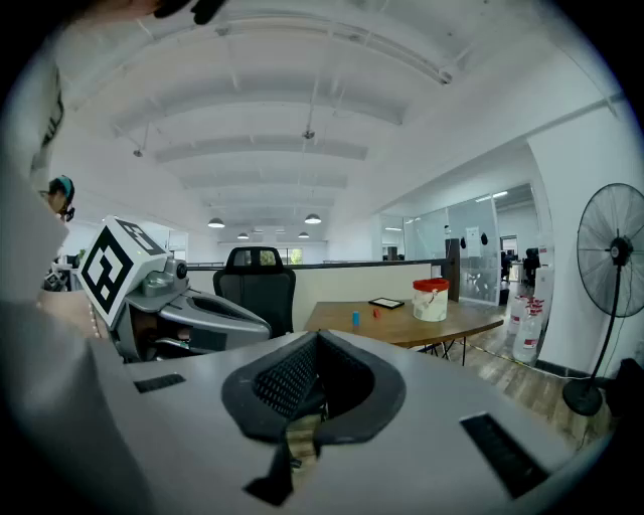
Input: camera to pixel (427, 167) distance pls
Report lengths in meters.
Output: 1.809m
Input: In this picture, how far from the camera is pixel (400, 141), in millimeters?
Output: 2243mm
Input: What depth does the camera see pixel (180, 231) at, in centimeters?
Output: 393.6cm
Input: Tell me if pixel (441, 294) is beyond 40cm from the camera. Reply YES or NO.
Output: YES
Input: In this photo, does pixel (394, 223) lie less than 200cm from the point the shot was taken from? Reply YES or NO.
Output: NO
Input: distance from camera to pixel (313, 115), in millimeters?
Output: 2248mm
